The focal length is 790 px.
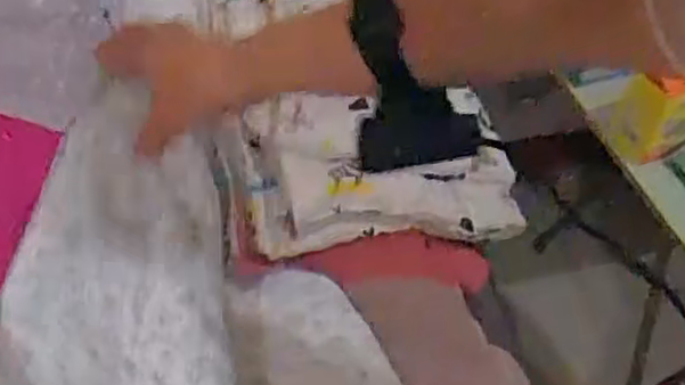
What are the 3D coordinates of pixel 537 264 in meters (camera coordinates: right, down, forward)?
(0.321, 0.119, 1.337)

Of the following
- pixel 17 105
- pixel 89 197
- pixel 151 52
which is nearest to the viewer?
pixel 151 52

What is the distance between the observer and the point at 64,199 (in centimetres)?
59.1

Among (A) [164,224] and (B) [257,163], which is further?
(B) [257,163]

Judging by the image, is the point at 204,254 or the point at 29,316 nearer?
the point at 29,316

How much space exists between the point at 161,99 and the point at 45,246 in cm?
13.8

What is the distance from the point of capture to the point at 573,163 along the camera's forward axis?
4.243 ft

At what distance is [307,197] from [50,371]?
37.8 cm

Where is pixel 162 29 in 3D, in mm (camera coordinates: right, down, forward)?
(-124, -113, 538)

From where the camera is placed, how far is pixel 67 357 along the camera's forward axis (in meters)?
0.570

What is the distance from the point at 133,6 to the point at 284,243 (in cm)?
39.7

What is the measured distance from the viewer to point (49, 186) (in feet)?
1.913

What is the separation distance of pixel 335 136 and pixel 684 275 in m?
0.795

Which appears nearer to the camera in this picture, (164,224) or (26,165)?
(164,224)

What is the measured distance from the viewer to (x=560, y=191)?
4.293 ft

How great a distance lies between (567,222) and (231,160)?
2.214ft

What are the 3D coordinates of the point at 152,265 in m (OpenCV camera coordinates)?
(-0.157, 0.060, 0.647)

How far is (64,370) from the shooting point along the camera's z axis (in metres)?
0.564

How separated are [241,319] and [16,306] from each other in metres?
0.278

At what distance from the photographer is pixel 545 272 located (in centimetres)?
133.9

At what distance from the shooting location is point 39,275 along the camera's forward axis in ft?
1.859

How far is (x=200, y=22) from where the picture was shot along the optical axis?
1073 millimetres

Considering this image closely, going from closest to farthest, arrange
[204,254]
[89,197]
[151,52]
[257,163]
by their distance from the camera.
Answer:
[151,52] → [89,197] → [204,254] → [257,163]
